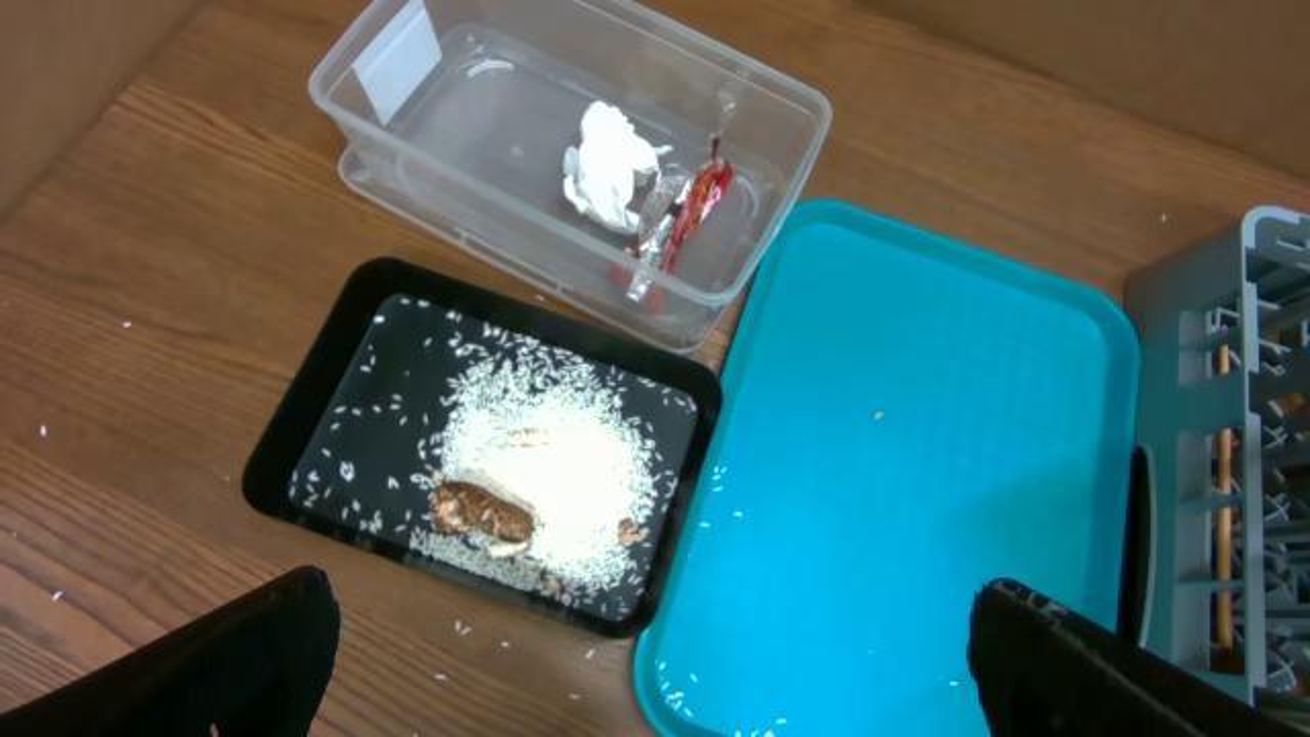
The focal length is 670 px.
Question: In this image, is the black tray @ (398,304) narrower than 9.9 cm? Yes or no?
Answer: no

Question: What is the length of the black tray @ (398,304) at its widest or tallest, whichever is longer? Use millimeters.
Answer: 278 mm

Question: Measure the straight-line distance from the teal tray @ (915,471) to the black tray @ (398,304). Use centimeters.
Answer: 39 cm

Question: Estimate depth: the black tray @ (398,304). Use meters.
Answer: 0.48 m

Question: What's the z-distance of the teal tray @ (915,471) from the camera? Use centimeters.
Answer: 48 cm

